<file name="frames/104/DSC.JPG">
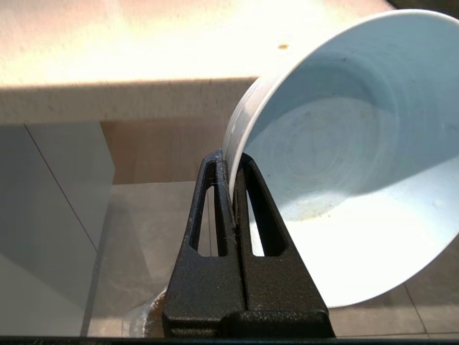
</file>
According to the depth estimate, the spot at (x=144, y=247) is 101.7 cm from the camera.
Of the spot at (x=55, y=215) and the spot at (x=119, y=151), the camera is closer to the spot at (x=55, y=215).
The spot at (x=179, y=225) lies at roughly 108.6 cm from the camera.
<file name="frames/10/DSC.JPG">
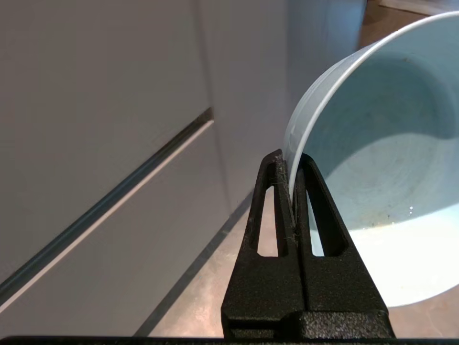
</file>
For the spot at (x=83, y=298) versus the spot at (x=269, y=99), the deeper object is the spot at (x=269, y=99).
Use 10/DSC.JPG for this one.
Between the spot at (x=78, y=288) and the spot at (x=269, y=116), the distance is 52.6 cm.
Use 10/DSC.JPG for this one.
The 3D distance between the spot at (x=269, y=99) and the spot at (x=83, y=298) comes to 53.1 cm.
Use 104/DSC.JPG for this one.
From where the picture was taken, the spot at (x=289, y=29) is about 31.0 cm away.
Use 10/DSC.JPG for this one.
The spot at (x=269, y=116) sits 76.0 cm from the camera.
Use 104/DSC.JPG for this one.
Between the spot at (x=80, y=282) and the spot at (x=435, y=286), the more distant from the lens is the spot at (x=435, y=286).
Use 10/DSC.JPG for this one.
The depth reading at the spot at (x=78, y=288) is 46.1 cm.
